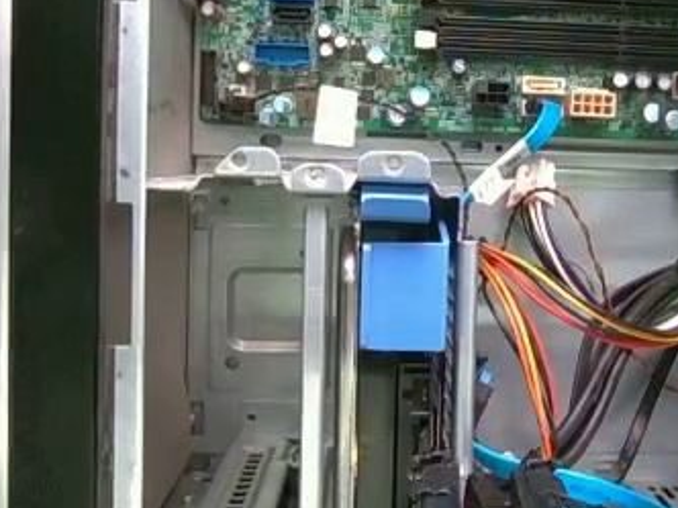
**camera to the spot at (x=468, y=380) distance pls**
Roughly 210 mm

**Distance between the spot at (x=468, y=380) and the spot at (x=199, y=351) please**
Roughly 178 mm

**What distance separates the spot at (x=199, y=351) from the camera?**
Roughly 361 mm

**In terms of distance to the camera, which is greater: the spot at (x=325, y=211) or the spot at (x=654, y=447)?**
The spot at (x=654, y=447)

**How far off is the spot at (x=654, y=447) from the spot at (x=580, y=123)?**
Roughly 152 mm

**So how far away from us is the spot at (x=580, y=123) in this picture?**
Roughly 330 mm

**Work out which of the spot at (x=68, y=327) and the spot at (x=472, y=64) is closer to the camera.**
The spot at (x=68, y=327)

